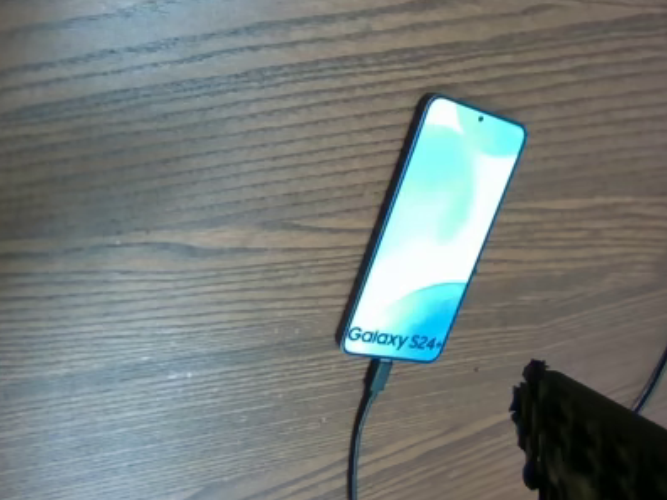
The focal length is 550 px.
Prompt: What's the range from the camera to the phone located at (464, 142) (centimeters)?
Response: 30.8 cm.

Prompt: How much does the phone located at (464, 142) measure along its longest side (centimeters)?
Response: 15.5 cm.

